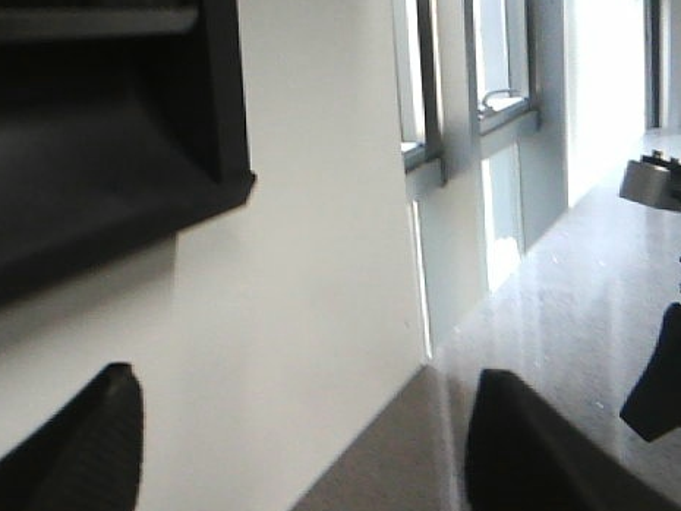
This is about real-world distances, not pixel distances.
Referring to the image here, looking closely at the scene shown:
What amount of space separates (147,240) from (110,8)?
0.434 ft

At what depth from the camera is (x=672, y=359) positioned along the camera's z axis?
1.368 feet

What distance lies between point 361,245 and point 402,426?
7.83 inches

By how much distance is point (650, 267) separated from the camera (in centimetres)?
117.8

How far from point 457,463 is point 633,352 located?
31.6 centimetres

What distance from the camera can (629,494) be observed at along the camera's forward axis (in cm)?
8.2

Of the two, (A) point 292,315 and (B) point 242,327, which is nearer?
(B) point 242,327

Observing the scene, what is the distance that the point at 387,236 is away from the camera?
2.723ft

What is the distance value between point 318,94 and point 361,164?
0.111 metres

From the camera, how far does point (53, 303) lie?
0.445 meters

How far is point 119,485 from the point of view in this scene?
0.101 metres

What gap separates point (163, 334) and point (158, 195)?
0.464ft

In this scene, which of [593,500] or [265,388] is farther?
[265,388]

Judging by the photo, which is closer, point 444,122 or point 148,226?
point 148,226

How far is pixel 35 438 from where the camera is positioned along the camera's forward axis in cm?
8.7

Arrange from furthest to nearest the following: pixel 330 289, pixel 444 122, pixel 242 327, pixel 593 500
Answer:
1. pixel 444 122
2. pixel 330 289
3. pixel 242 327
4. pixel 593 500

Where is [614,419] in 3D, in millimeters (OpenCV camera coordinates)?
(280, 167, 770)

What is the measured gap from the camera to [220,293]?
1.900ft

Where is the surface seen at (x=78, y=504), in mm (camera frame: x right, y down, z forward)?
(-30, 29, 85)

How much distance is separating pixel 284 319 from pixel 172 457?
0.542ft

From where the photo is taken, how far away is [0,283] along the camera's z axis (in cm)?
34.0

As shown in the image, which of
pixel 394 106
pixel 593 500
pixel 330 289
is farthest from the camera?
pixel 394 106

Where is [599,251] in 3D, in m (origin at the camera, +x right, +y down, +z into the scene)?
(0.446, -0.009, 1.272)
